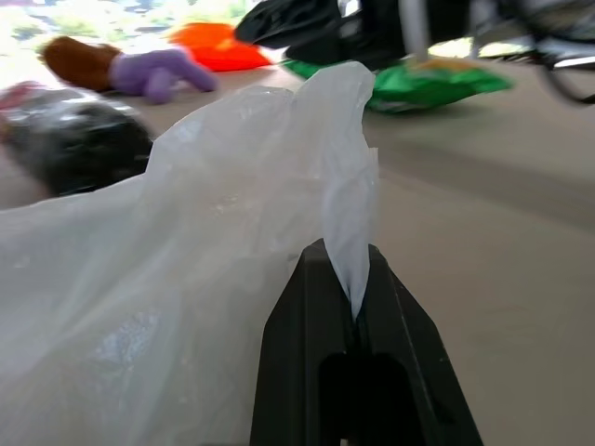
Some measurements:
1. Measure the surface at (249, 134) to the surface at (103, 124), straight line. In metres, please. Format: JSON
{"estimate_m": 0.125}
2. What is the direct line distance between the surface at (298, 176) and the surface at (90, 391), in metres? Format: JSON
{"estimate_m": 0.073}
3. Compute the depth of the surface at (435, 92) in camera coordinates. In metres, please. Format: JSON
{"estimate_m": 0.321}
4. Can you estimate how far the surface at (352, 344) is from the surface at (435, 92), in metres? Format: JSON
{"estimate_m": 0.315}
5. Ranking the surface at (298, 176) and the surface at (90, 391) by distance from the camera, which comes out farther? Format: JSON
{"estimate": "surface at (298, 176)"}
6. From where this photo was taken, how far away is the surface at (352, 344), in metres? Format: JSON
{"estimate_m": 0.061}
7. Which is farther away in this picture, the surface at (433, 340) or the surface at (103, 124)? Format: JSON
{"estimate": "surface at (103, 124)"}
